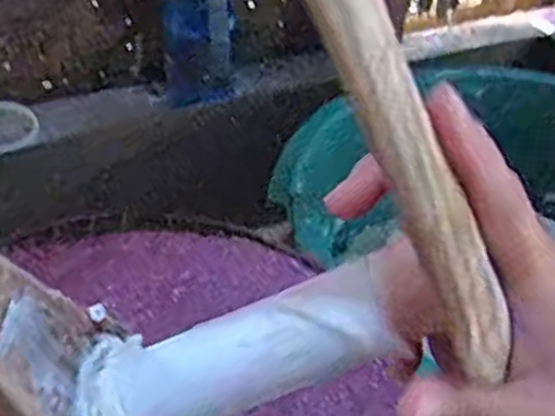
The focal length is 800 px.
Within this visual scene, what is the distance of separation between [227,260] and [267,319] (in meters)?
0.345

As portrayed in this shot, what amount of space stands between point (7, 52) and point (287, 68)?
1.014ft

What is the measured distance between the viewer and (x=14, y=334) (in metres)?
0.227

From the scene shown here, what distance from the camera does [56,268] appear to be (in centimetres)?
58.9

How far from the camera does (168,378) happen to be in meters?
0.246

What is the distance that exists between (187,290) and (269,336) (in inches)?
13.51

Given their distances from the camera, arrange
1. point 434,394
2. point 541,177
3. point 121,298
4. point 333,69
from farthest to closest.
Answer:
1. point 333,69
2. point 541,177
3. point 121,298
4. point 434,394

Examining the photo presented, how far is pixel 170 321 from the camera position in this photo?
1.871 feet

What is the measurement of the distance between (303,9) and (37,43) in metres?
0.287

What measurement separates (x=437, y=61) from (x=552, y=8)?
30.2 centimetres

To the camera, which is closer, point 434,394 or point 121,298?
point 434,394

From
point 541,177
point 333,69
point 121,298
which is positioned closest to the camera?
point 121,298

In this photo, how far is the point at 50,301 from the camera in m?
0.252

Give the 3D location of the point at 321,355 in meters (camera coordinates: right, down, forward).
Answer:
(0.013, 0.045, 0.242)

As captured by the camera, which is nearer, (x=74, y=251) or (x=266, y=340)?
(x=266, y=340)

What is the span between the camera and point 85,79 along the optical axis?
2.961 feet

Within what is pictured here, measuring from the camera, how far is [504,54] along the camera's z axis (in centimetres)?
89.3

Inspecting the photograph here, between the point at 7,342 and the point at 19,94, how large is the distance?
72.0cm

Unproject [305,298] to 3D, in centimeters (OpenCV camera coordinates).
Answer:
(0.9, 2.8, 25.0)

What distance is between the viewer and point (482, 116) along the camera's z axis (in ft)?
2.829

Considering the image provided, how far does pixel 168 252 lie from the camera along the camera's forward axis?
1.969ft

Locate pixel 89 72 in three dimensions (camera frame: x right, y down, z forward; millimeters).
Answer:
(-202, -145, 897)

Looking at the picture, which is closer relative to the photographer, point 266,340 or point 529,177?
point 266,340
